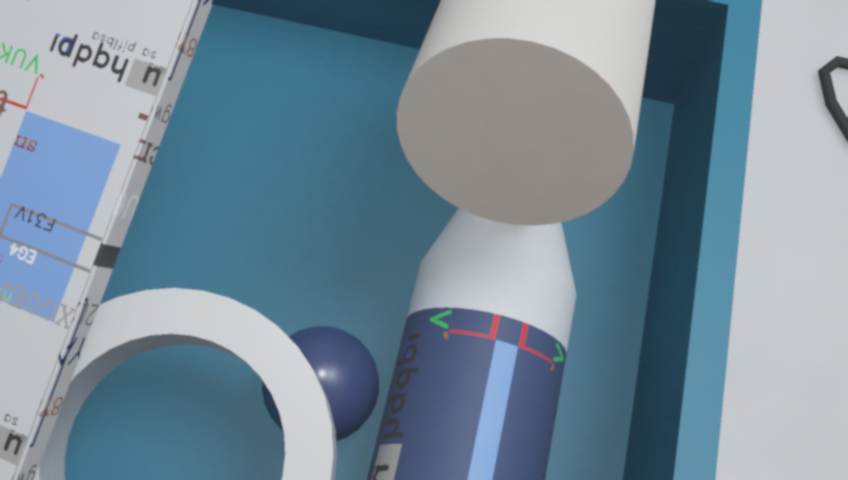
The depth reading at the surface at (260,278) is 38.4 cm.
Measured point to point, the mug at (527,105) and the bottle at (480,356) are 9.5 cm apart.
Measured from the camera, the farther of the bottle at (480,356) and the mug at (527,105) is the bottle.
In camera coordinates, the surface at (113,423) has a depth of 35.8 cm.
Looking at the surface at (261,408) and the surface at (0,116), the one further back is the surface at (261,408).
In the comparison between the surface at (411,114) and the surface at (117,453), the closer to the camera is the surface at (411,114).
